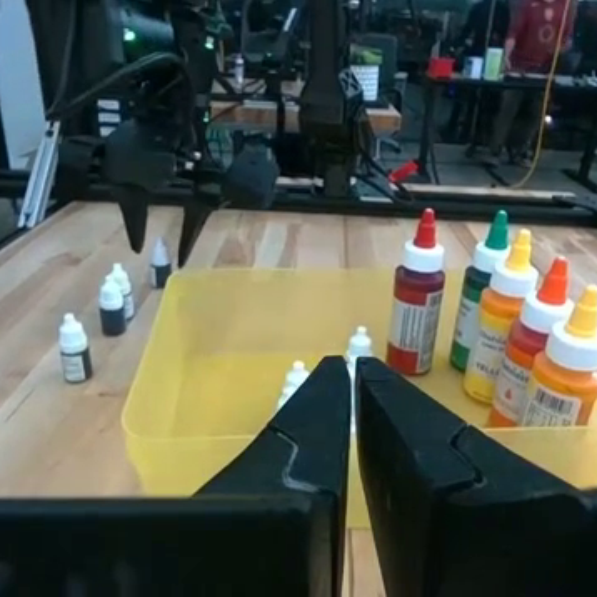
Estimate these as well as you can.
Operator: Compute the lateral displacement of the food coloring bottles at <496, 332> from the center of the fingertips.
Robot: The off-center distance of the food coloring bottles at <496, 332> from the gripper centerline is 10.9 cm to the right.
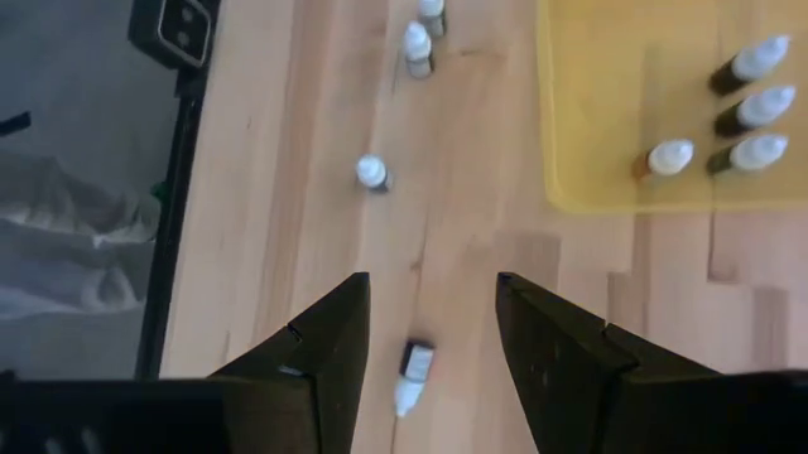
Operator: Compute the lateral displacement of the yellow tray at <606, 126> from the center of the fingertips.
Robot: The off-center distance of the yellow tray at <606, 126> from the gripper centerline is 12.5 cm to the right.
